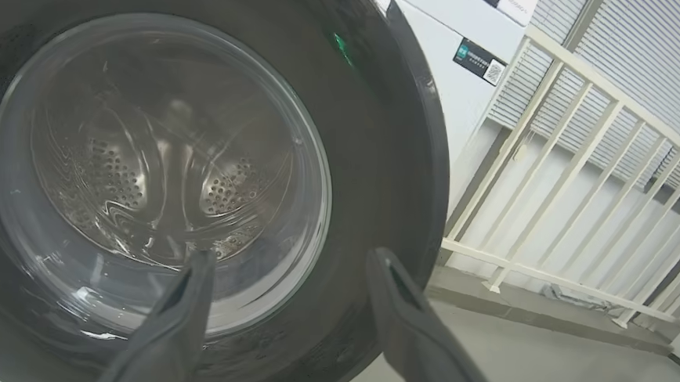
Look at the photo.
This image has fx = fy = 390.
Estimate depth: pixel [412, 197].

0.33 m

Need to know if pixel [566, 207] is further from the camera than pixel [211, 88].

yes

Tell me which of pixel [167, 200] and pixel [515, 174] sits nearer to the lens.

pixel [167, 200]

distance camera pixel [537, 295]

1.84 m

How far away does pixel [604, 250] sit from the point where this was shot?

1.84 m

